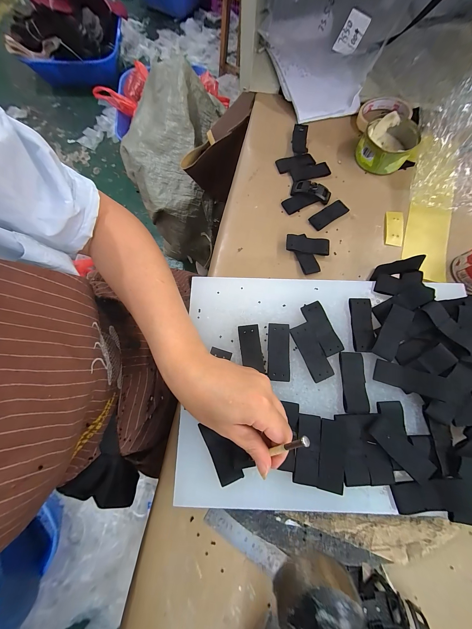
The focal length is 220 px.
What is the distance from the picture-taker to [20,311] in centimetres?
17.0

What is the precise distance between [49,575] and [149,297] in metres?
1.167

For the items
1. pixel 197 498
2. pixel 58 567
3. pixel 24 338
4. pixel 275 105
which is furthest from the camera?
pixel 58 567

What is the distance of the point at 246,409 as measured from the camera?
178 mm

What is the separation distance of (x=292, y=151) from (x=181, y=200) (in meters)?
0.493

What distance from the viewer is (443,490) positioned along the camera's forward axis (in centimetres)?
21.6

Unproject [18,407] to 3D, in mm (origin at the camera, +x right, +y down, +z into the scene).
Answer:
(-166, 71, 166)

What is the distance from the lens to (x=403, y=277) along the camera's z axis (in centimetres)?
28.0

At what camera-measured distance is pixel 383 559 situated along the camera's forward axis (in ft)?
0.750

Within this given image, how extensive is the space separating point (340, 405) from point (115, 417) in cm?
28.6

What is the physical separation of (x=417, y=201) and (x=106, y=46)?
2302 mm

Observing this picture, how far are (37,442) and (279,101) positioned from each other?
0.631m

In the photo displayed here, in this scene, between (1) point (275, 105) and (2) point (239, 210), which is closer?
(2) point (239, 210)

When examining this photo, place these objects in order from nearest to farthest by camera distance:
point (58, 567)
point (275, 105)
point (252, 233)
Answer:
point (252, 233), point (275, 105), point (58, 567)

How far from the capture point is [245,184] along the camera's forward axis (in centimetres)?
37.1

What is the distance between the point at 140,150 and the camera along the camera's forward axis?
2.553 ft

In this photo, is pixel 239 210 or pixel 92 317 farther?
pixel 239 210

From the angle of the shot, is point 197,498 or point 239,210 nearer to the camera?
point 197,498

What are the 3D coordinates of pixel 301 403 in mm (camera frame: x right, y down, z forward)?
(74, 101, 247)

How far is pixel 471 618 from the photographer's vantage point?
0.231 m

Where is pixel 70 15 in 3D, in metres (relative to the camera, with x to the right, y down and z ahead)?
(-1.064, -1.924, 1.398)

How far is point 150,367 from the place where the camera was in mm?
325

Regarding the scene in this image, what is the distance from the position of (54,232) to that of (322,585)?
28.5 cm
